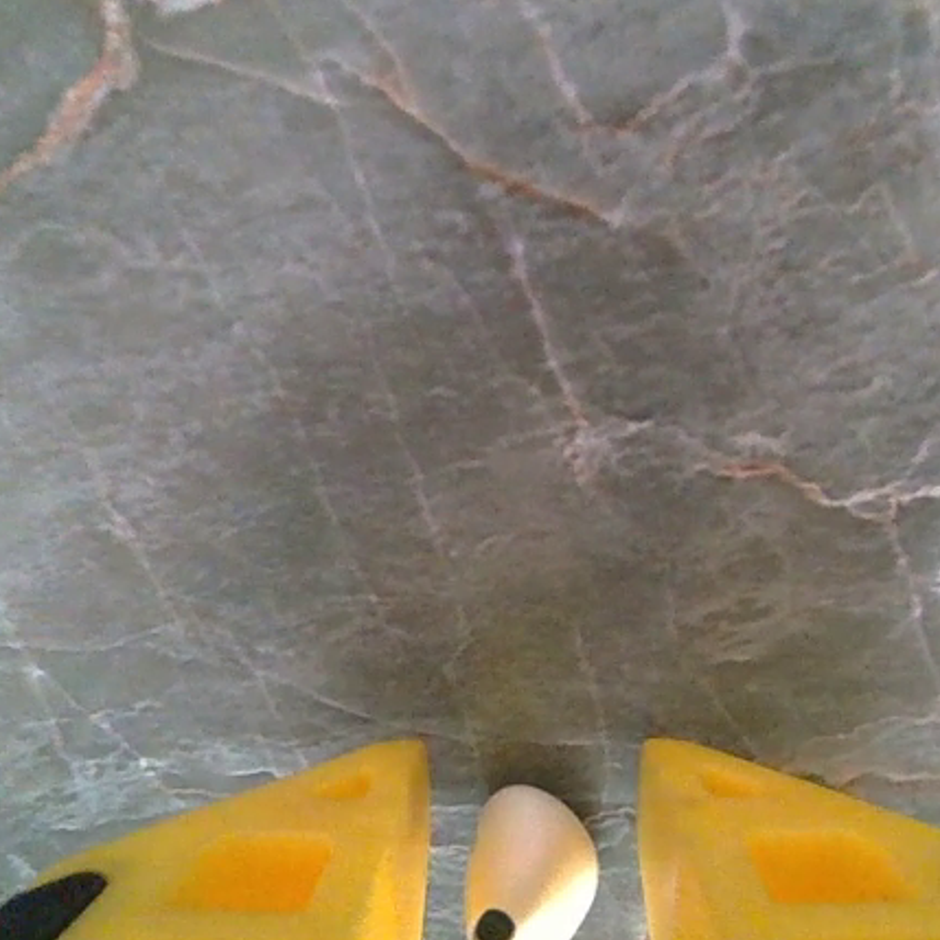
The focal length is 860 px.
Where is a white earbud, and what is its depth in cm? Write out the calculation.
Location: (529, 870)
Edges: (466, 874), (591, 907)
Apparent span = sqrt((591 - 466)^2 + (907 - 874)^2) = 129 px
True span ≈ 1.4 cm
Depth = focal length * true span / apparent span = 860 * 1.4 / 129 = 9.3 cm
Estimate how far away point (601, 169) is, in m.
0.068
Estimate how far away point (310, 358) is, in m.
0.079
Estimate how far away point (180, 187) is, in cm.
7.4
